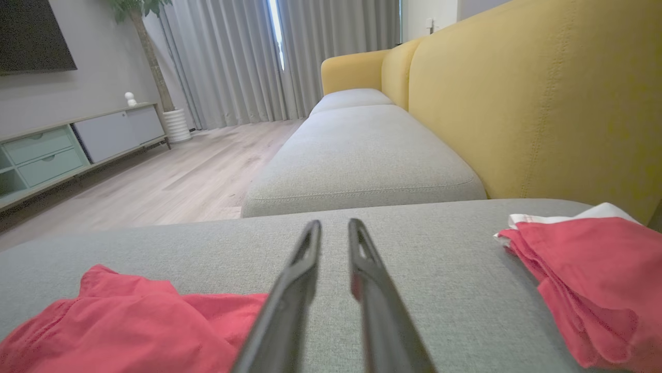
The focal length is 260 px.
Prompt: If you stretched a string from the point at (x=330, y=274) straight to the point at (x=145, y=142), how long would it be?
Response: 114.0 inches.

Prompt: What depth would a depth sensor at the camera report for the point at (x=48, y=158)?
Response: 63.3 inches.

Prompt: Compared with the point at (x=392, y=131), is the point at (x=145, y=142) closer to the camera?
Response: No.

